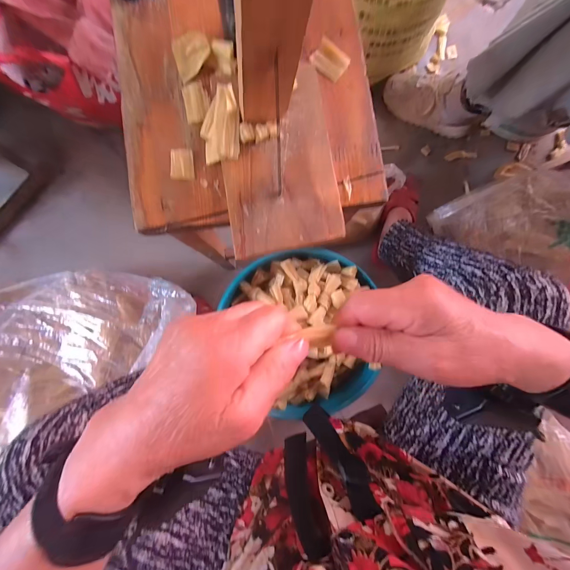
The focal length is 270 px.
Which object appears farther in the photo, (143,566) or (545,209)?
(545,209)

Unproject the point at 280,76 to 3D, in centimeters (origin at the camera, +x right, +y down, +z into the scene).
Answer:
(-0.3, -14.5, 19.1)

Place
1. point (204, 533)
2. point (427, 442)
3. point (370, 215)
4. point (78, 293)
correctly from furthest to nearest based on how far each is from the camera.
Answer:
point (370, 215), point (78, 293), point (427, 442), point (204, 533)

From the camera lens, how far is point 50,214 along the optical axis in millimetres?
672

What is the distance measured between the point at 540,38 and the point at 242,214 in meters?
0.511

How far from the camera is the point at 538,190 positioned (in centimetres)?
57.8

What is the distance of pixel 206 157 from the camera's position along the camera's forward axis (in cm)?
25.3

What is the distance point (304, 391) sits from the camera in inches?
17.20

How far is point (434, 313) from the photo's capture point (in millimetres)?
159

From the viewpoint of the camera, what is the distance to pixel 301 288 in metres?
0.418

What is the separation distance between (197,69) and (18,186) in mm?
702

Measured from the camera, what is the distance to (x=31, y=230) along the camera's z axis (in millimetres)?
651

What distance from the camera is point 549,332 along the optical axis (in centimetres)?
18.1

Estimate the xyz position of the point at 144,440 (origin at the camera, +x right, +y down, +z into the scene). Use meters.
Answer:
(-0.068, 0.076, 0.134)

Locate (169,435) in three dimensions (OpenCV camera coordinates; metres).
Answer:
(-0.056, 0.074, 0.134)

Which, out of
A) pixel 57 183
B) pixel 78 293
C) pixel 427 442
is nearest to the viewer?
pixel 427 442

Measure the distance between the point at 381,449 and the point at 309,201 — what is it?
0.301 metres

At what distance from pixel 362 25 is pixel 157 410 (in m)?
0.741

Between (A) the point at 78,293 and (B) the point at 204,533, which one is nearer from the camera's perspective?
(B) the point at 204,533

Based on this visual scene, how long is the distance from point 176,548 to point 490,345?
0.342 m

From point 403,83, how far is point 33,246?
96.8 cm

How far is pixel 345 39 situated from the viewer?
27.2 centimetres

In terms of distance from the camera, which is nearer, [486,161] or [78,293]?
[78,293]
